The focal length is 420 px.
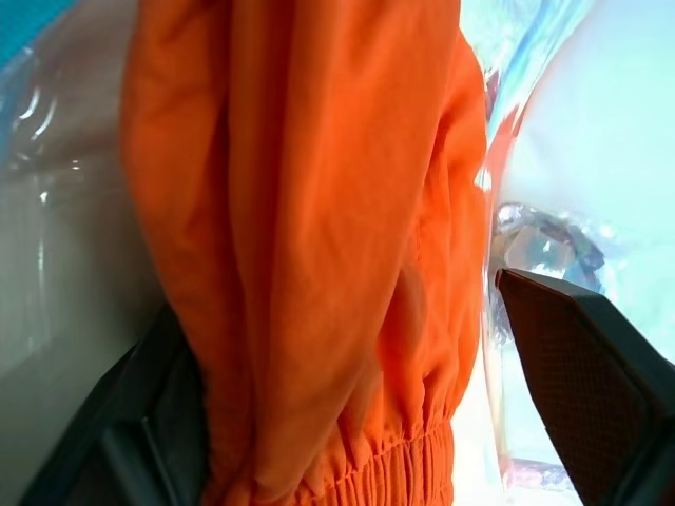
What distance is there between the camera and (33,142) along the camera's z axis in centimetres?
7.1

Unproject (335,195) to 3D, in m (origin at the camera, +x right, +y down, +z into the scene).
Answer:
(0.001, -0.009, 0.064)

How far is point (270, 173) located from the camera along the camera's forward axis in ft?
0.198

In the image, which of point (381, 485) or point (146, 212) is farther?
point (381, 485)

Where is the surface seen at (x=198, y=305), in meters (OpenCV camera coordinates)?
(-0.021, 0.009, 0.066)

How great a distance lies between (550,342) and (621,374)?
0.060 ft

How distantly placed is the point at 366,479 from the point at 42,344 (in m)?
0.071

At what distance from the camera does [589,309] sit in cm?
7.1

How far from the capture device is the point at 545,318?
0.262ft

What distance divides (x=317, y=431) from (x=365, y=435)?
0.071 feet

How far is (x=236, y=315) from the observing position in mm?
67

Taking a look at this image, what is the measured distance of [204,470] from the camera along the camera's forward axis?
7.3 centimetres

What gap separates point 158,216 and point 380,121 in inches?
1.49

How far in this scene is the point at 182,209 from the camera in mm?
63

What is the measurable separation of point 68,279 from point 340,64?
0.060m

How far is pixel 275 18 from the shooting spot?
61 millimetres

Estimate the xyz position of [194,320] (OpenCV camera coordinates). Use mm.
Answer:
(-22, 11, 67)

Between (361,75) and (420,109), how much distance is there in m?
0.013

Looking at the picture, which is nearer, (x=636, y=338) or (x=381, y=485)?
(x=636, y=338)

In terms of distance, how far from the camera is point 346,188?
0.214 ft
